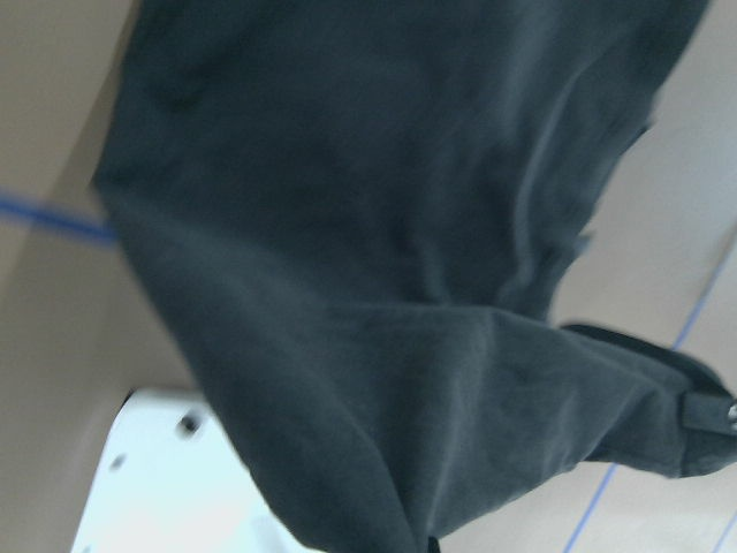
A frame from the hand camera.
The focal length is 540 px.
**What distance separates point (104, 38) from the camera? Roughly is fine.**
0.24m

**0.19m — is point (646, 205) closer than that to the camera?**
No

